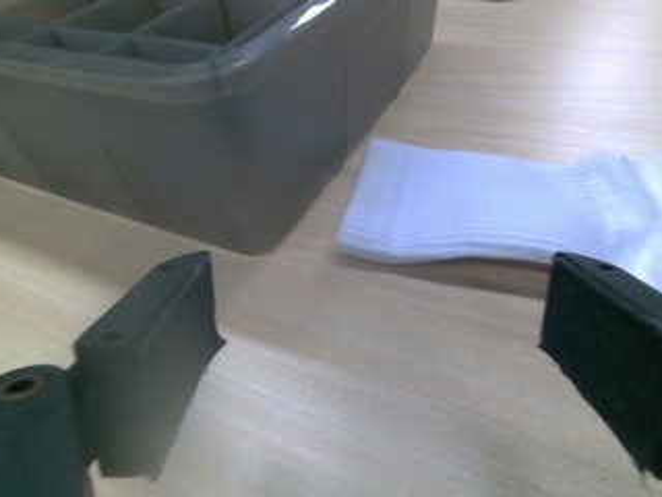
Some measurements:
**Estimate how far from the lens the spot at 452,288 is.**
15.7 cm

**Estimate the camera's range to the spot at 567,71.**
25.7 cm

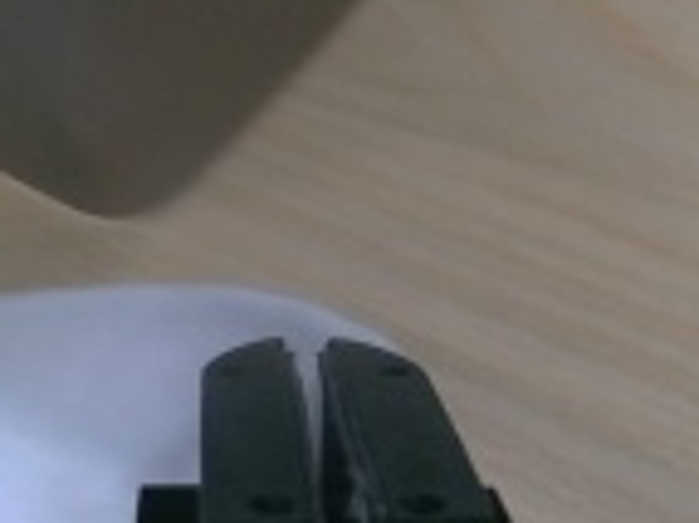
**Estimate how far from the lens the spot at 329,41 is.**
16.2 cm

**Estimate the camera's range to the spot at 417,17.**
16.5 cm

